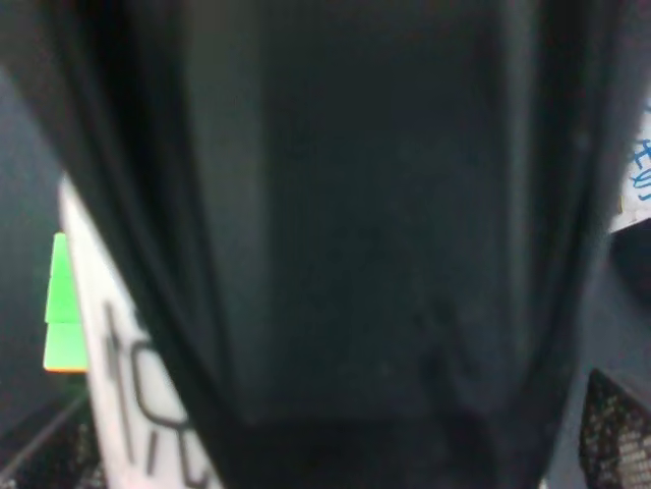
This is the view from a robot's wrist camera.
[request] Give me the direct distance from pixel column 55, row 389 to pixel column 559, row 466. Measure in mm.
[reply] Approx. 246 mm.
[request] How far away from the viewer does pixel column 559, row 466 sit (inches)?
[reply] Approx. 12 in.
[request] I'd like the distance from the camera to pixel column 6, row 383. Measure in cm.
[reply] Approx. 28 cm.
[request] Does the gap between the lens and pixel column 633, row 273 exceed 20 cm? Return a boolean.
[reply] True
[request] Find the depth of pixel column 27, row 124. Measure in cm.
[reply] Approx. 31 cm.
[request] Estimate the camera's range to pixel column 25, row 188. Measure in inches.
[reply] Approx. 12 in.
